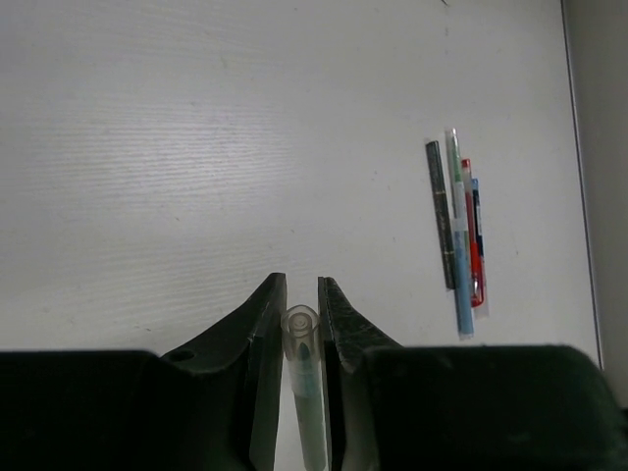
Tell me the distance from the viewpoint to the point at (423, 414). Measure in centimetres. 3.1cm
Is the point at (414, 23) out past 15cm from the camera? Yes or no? yes
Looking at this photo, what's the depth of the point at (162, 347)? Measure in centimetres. 22.8cm
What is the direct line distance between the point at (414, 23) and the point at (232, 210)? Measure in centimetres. 25.7cm
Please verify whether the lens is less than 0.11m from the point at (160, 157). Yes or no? no
